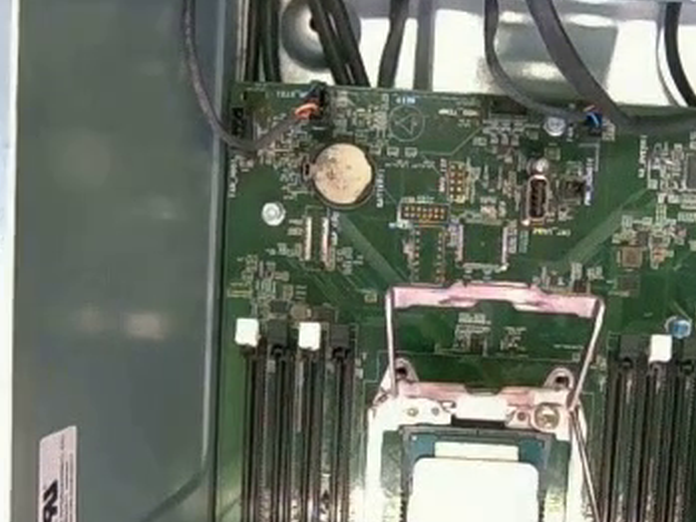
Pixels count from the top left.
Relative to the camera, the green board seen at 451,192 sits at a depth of 27 cm.
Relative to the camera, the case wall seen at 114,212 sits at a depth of 20 cm.
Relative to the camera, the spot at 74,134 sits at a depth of 18 cm.
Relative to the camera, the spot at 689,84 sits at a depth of 27 cm.
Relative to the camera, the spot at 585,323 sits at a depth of 27 cm.
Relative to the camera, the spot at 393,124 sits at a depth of 28 cm.
